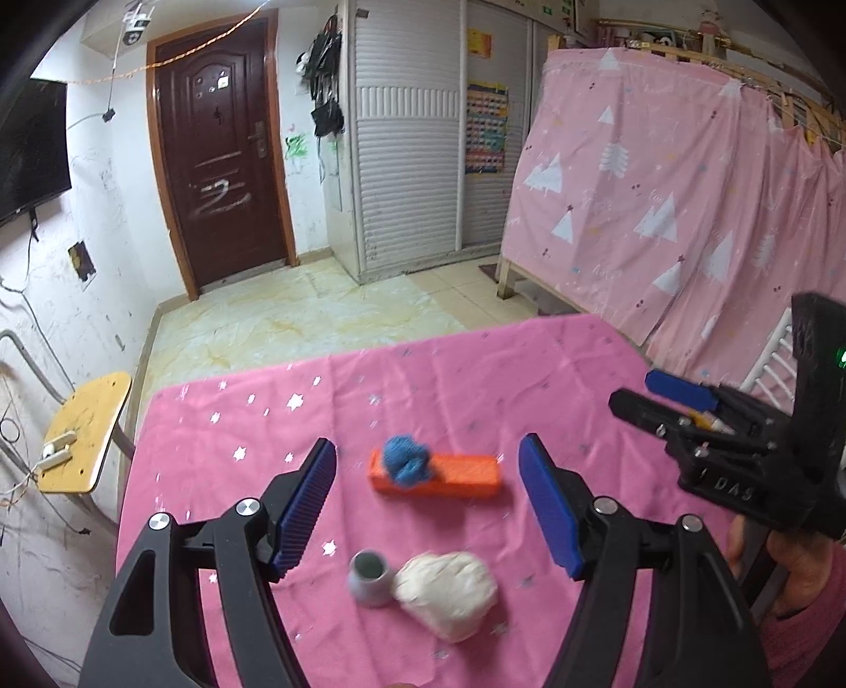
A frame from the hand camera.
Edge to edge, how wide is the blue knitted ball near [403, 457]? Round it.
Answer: 3 cm
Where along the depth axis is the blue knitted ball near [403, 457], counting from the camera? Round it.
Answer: 19 cm
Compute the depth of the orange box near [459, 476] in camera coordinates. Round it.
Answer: 21 cm
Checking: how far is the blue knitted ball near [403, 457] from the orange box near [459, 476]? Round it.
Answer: 5 cm
